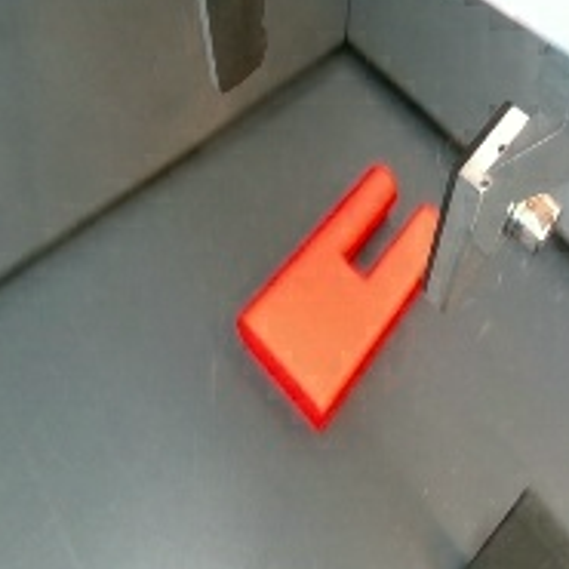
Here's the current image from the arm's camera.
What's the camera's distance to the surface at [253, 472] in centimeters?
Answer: The surface at [253, 472] sits about 20.4 cm away.
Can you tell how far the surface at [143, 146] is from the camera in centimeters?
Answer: It's about 25.6 cm away.
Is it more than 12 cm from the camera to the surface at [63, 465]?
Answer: yes
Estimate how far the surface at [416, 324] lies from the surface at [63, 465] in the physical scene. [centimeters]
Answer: They're about 16.5 cm apart.
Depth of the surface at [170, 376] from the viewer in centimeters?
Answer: 22.1 cm or so.
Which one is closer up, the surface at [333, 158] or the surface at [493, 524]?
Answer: I'd say the surface at [493, 524].
